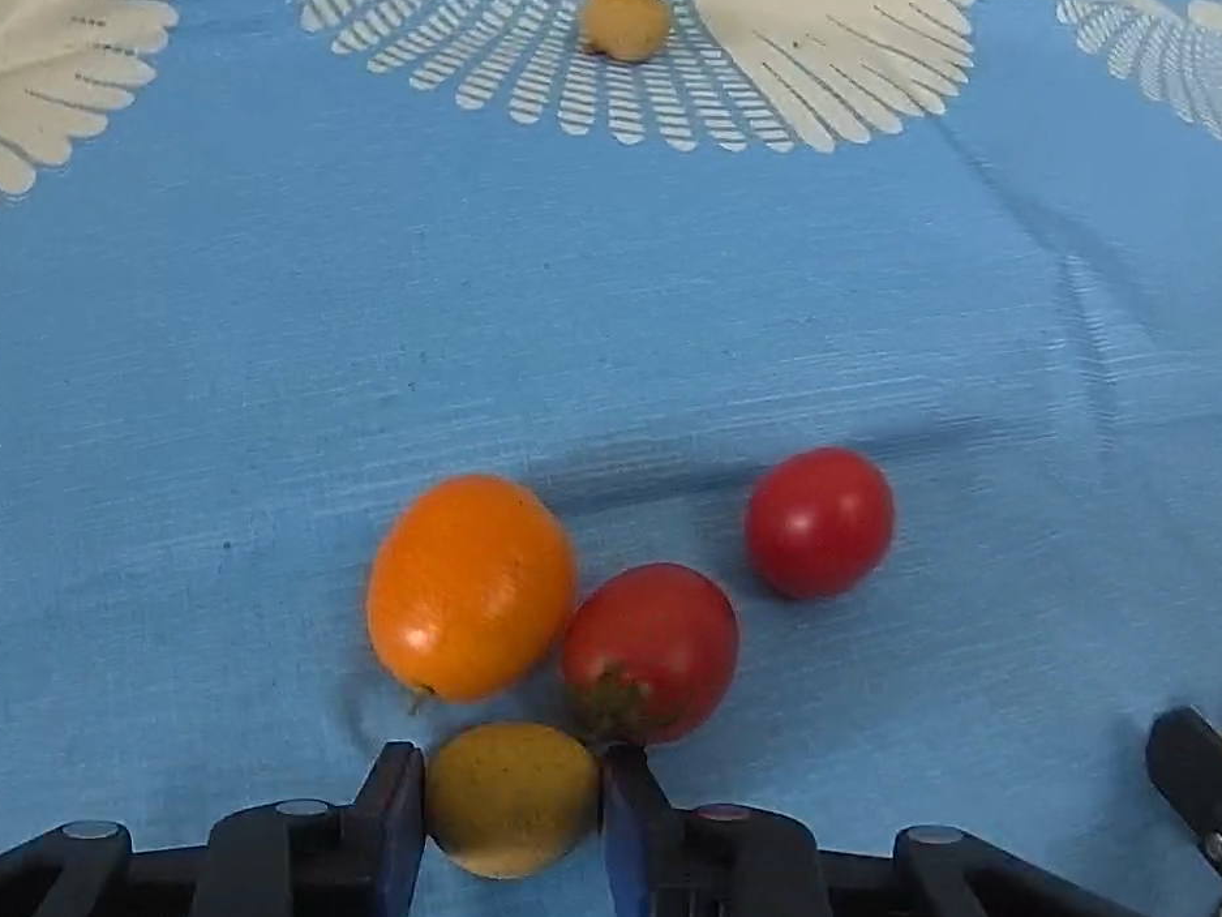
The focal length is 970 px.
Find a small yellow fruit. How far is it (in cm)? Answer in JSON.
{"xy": [513, 797], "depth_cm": 13.5}
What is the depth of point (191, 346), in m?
0.210
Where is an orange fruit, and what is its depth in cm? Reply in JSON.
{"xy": [470, 585], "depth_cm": 15.8}
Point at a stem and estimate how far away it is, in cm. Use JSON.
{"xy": [625, 701], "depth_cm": 15.8}
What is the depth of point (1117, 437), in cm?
21.2
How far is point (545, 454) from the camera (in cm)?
20.1
